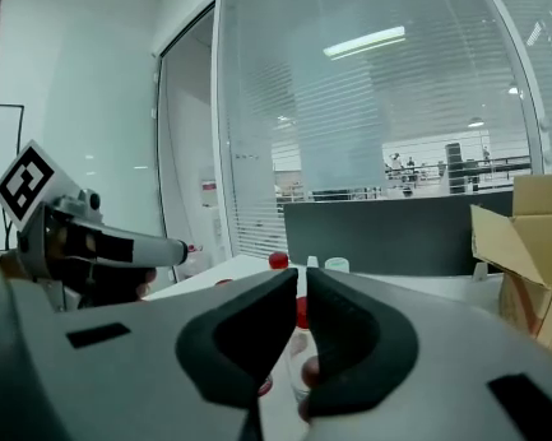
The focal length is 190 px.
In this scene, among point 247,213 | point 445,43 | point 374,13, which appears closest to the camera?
point 445,43

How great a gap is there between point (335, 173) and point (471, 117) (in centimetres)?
48.2

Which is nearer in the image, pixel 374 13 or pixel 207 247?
pixel 374 13

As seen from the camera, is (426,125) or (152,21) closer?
(426,125)

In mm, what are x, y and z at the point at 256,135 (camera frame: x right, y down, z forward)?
(-93, -375, 804)

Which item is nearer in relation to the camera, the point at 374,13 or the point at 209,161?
the point at 374,13

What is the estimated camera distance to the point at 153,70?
4.195ft

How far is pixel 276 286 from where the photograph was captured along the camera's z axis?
95 millimetres

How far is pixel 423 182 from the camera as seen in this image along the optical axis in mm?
483

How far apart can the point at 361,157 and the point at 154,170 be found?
1.637m

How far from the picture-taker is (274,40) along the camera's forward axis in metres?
0.612

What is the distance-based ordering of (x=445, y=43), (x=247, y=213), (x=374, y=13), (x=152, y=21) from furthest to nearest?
(x=152, y=21), (x=247, y=213), (x=374, y=13), (x=445, y=43)

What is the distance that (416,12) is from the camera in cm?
28.4

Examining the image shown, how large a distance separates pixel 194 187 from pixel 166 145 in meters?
0.540

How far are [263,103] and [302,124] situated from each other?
0.749 ft

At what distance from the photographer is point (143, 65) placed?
1186 millimetres

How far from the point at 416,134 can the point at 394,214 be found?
0.262m

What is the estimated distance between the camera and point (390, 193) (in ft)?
1.833

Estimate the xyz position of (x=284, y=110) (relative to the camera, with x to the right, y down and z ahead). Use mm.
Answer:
(29, -443, 691)

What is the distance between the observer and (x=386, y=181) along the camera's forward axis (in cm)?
55.5

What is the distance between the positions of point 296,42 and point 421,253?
0.905 metres

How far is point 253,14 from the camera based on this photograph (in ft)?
2.058

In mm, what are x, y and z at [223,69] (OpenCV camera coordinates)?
(-310, -790, 822)
